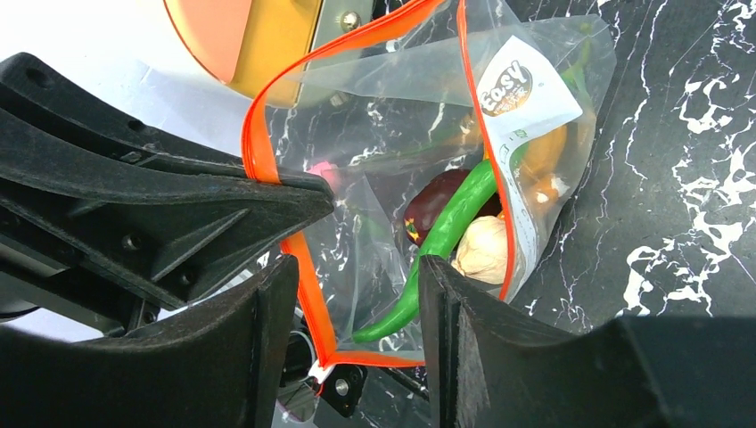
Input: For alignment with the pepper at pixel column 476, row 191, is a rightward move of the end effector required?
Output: Yes
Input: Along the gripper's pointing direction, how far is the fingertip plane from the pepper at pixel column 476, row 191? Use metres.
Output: 0.100 metres ahead.
